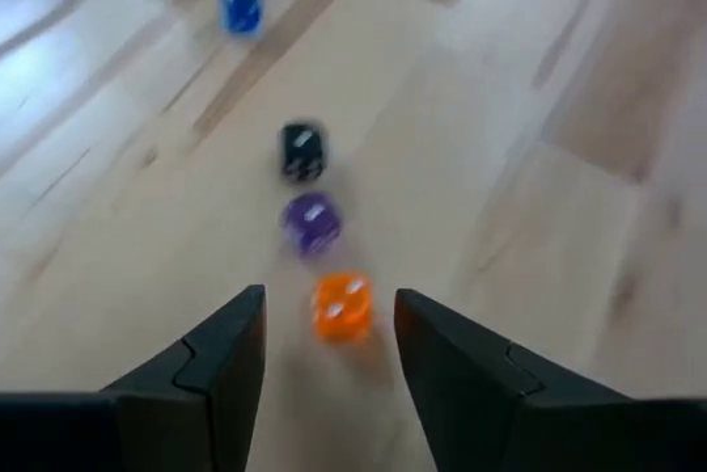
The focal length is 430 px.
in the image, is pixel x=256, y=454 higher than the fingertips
No.

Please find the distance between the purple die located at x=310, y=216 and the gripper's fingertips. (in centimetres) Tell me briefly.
Around 2.8 centimeters, I'd say.

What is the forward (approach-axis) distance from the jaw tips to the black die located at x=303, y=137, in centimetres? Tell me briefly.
Close to 3.6 centimeters.

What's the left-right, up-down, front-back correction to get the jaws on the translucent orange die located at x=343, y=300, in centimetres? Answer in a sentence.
Travel 0.3 centimeters to the right, 0.3 centimeters up and 0.1 centimeters forward.

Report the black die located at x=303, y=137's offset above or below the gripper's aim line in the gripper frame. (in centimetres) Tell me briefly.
Shift 4.0 centimeters up to line up.

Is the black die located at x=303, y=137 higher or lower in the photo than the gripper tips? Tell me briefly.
The black die located at x=303, y=137 is higher in the photo.

